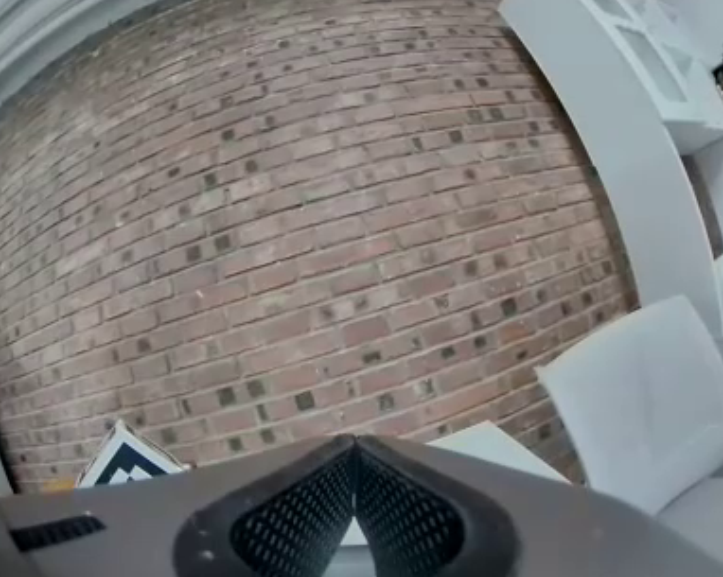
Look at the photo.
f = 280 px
Which is closest to the camera between the surface at (254, 470) and the surface at (474, 226)?
The surface at (254, 470).
Which has the lower depth value, the surface at (400, 63) or the surface at (110, 367)?
The surface at (110, 367).
Less than 100 cm between the lens and the surface at (252, 195)? (Y/N)
Y.
Is the surface at (470, 402) nearer than 100 cm to the camera or not? (Y/N)
Y.
From the viewpoint of this shot, is the surface at (407, 112) under 40 cm away? (Y/N)
N.
